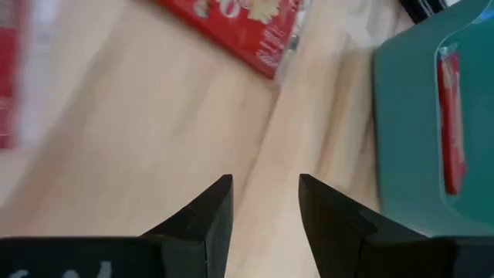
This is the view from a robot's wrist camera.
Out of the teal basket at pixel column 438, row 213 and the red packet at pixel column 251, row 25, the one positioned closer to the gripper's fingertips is the red packet.
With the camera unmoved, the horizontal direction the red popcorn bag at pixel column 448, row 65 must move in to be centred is left.
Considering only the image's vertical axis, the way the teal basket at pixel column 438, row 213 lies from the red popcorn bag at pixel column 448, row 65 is down.
